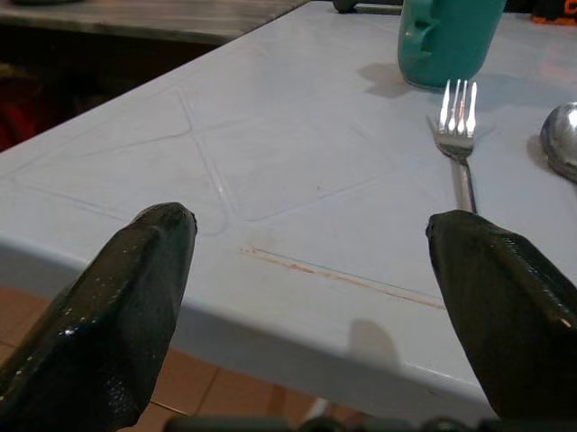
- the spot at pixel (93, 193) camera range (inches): 7.7
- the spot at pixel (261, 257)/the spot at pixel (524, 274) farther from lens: spot at pixel (261, 257)
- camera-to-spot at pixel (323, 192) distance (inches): 7.9
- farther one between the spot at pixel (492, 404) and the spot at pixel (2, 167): spot at pixel (2, 167)
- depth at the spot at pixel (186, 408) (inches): 32.2
